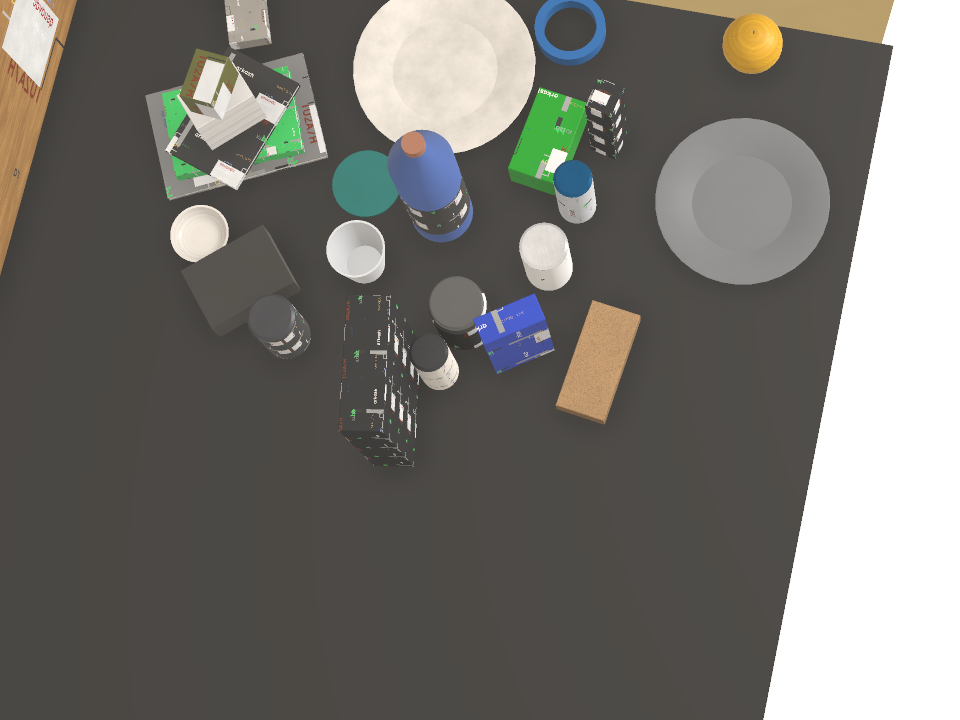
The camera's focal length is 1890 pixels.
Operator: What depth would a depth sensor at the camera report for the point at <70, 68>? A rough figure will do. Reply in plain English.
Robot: The point at <70, 68> sits 278 cm from the camera.
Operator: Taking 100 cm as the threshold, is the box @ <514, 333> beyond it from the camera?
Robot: yes
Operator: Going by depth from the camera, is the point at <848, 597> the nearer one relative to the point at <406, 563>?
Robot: no
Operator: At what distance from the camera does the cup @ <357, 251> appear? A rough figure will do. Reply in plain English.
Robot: From where the picture was taken, the cup @ <357, 251> is about 268 cm away.
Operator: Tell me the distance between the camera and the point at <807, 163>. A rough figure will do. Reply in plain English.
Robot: The camera is separated from the point at <807, 163> by 263 cm.
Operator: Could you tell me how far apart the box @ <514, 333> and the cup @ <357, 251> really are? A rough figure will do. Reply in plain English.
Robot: The vector from the box @ <514, 333> to the cup @ <357, 251> has a length of 34 cm.
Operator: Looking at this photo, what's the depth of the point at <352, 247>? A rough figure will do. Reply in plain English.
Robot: Relative to the camera, the point at <352, 247> sits at a depth of 267 cm.
